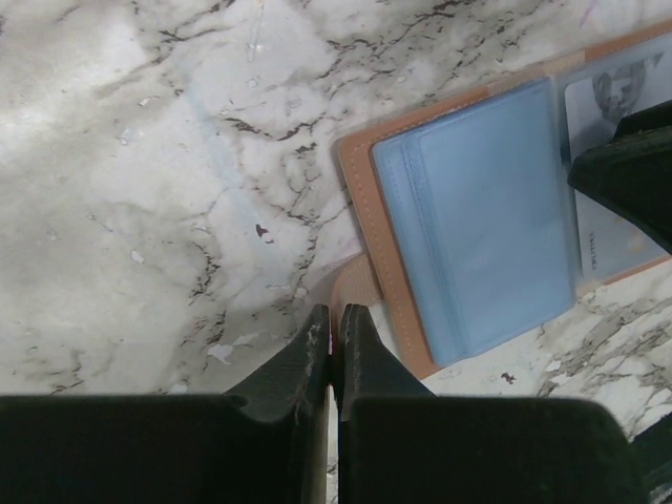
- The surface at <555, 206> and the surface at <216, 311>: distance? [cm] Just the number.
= 13
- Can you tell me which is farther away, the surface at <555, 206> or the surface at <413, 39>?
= surface at <555, 206>
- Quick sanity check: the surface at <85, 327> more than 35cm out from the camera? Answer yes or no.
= No
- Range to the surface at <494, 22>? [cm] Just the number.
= 15
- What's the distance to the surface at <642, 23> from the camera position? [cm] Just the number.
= 17
